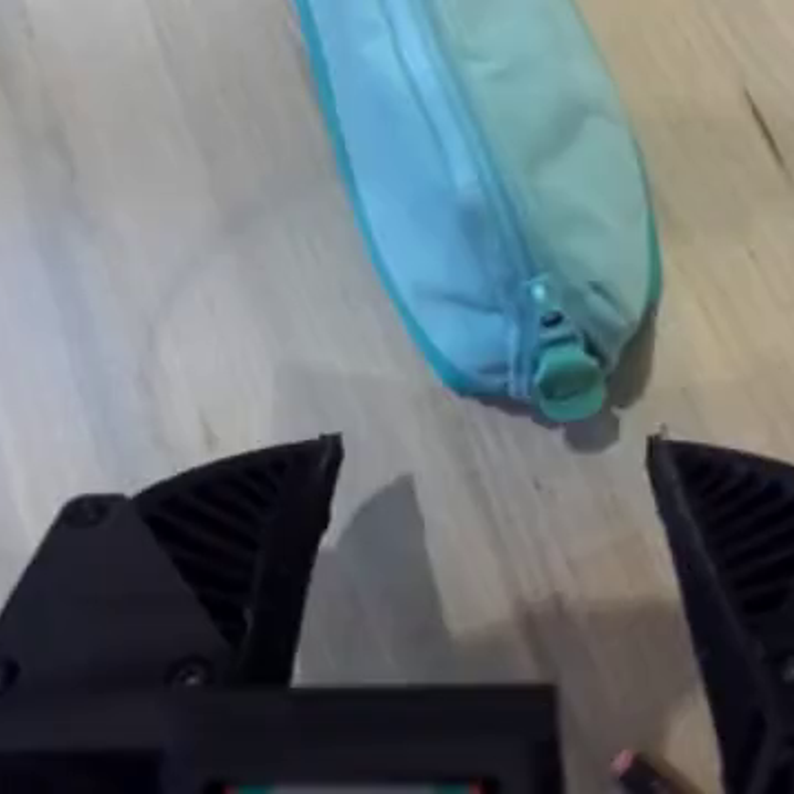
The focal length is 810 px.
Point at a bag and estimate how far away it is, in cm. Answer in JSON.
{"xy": [469, 105], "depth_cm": 18.7}
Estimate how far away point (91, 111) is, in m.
0.31
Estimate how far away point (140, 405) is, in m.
0.28
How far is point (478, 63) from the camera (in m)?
0.19
